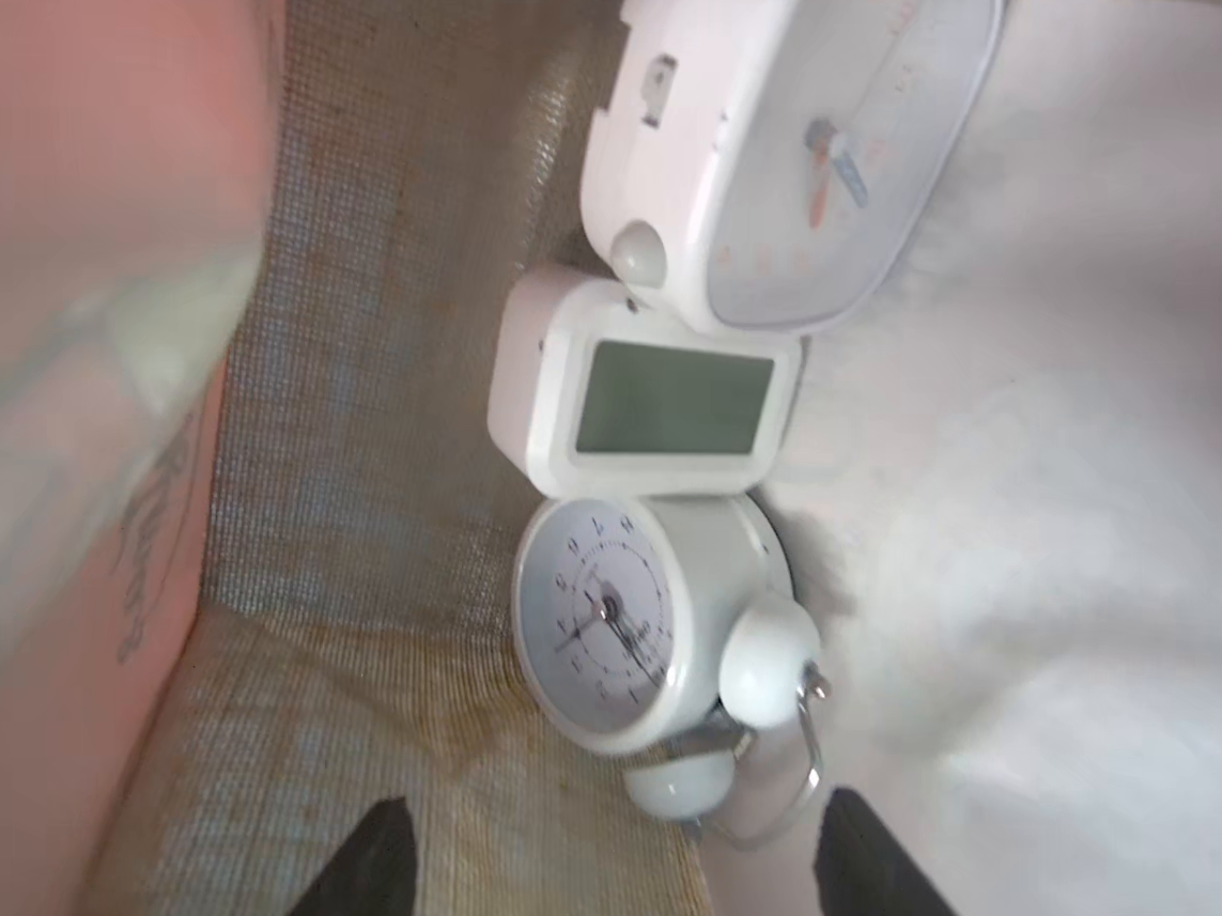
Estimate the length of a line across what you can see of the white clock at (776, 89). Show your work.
True size ~ 7.8 cm
Endpoints: (628, 40), (950, 148)
Apparent size = sqrt((950 - 628)**2 + (148 - 40)**2) = 340 px
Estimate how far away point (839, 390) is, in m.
0.194
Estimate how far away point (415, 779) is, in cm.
20.7
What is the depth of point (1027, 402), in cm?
15.6
